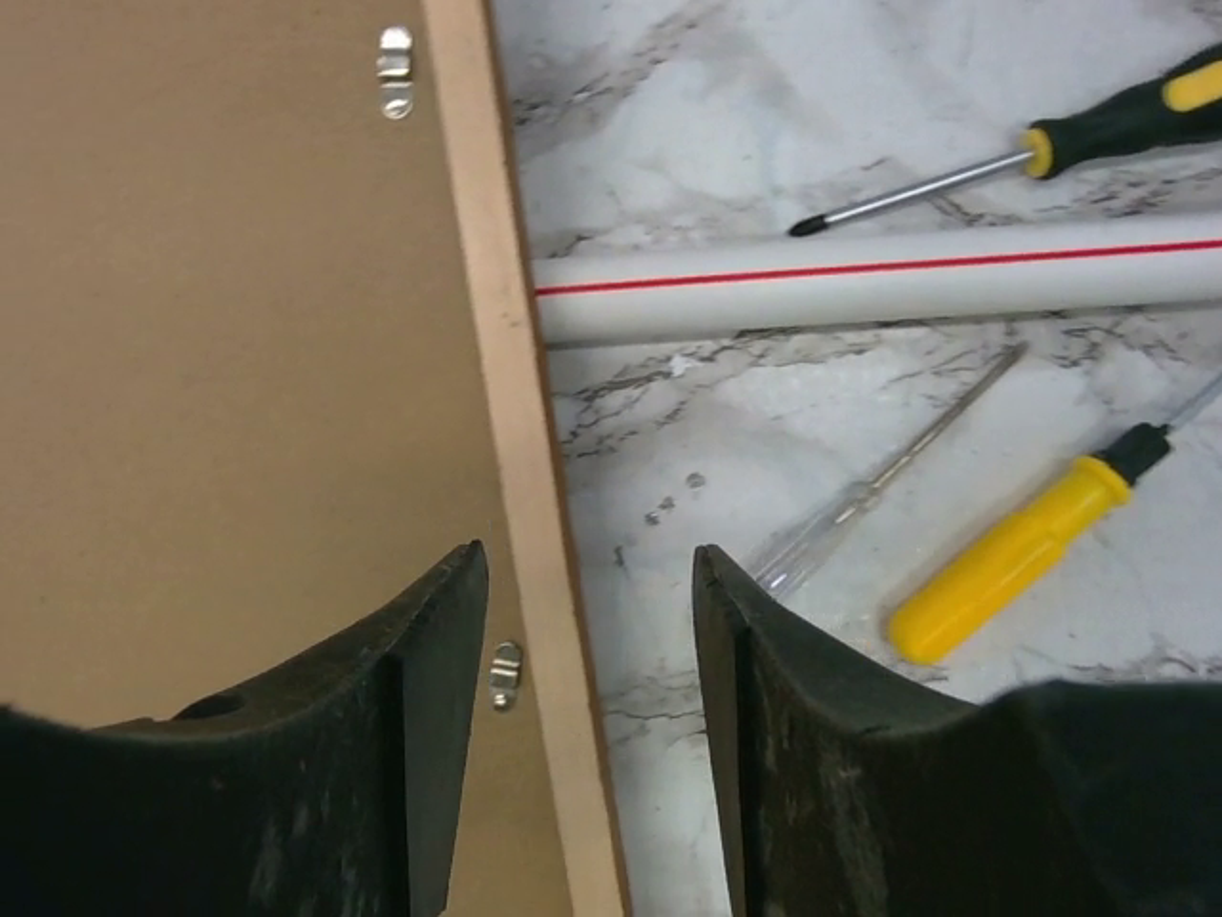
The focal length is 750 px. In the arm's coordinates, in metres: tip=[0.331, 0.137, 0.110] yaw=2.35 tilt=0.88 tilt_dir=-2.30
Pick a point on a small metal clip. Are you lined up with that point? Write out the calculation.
Small metal clip: at (506, 663)
Going straight down, the gripper lands at: (624, 526)
Error right in the picture ≈ -0.035 m
Error up in the picture ≈ -0.040 m
Picture right, in the arm's axes = (cos(yaw), sin(yaw)) = (cos(2.35), sin(2.35)) = (-0.703, 0.711)
Picture up, in the arm's axes = (-sin(yaw), cos(yaw)) = (-0.711, -0.703)
Move = error right × picture right + error up × picture up = -0.035 × (-0.703, 0.711) + (-0.040) × (-0.711, -0.703) = (0.053, 0.003) m
New position = tip + move = (0.331, 0.137) + (0.053, 0.003) = (0.384, 0.140) m
Length of the move = √(0.053² + 0.003²) = 0.053 m
Lined up (within 0.02 m)? 0.053 ≥ 0.02, so no
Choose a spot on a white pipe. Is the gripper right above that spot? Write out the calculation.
White pipe: at (1135, 258)
Going straight down, the gripper lands at: (624, 526)
Error right in the picture ≈ 0.146 m
Error up in the picture ≈ 0.074 m
Picture right, in the arm's axes = (cos(yaw), sin(yaw)) = (cos(2.35), sin(2.35)) = (-0.703, 0.711)
Picture up, in the arm's axes = (-sin(yaw), cos(yaw)) = (-0.711, -0.703)
Move = error right × picture right + error up × picture up = 0.146 × (-0.703, 0.711) + 0.074 × (-0.711, -0.703) = (-0.155, 0.052) m
New position = tip + move = (0.331, 0.137) + (-0.155, 0.052) = (0.176, 0.189) m
Length of the move = √((-0.155)² + 0.052²) = 0.163 m
Lined up (within 0.02 m)? 0.163 ≥ 0.02, so no
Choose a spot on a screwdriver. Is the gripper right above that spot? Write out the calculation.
Screwdriver: at (1024, 545)
Going straight down, the gripper lands at: (624, 526)
Error right in the picture ≈ 0.119 m
Error up in the picture ≈ -0.006 m
Picture right, in the arm's axes = (cos(yaw), sin(yaw)) = (cos(2.35), sin(2.35)) = (-0.703, 0.711)
Picture up, in the arm's axes = (-sin(yaw), cos(yaw)) = (-0.711, -0.703)
Move = error right × picture right + error up × picture up = 0.119 × (-0.703, 0.711) + (-0.006) × (-0.711, -0.703) = (-0.079, 0.089) m
New position = tip + move = (0.331, 0.137) + (-0.079, 0.089) = (0.252, 0.226) m
Length of the move = √((-0.079)² + 0.089²) = 0.119 m
Lined up (within 0.02 m)? 0.119 ≥ 0.02, so no
